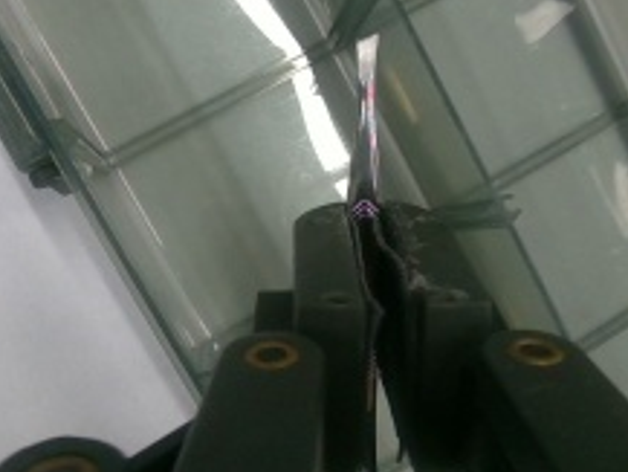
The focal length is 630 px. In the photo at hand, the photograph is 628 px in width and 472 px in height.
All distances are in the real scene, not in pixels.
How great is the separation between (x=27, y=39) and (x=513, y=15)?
11.5 centimetres

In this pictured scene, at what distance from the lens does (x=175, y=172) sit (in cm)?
14.7

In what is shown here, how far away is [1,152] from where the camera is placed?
14.2 cm

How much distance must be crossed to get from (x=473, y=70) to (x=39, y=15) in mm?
102

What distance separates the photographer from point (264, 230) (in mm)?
149

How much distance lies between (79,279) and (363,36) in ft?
0.277

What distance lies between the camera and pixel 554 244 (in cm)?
16.0

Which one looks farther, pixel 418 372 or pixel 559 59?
pixel 559 59

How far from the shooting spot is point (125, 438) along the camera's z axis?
145 millimetres

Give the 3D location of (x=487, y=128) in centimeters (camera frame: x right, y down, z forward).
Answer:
(4.3, -2.7, 15.8)

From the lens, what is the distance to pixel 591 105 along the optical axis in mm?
162

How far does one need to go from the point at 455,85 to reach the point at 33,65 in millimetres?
99

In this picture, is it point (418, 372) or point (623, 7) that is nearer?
point (418, 372)

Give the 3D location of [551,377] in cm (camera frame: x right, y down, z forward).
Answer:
(2.6, 1.6, 6.9)

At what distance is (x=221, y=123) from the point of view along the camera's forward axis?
148 millimetres

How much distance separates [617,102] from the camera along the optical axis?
6.40 inches

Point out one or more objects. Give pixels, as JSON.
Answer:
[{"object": "thin dark strip", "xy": [368, 111]}]
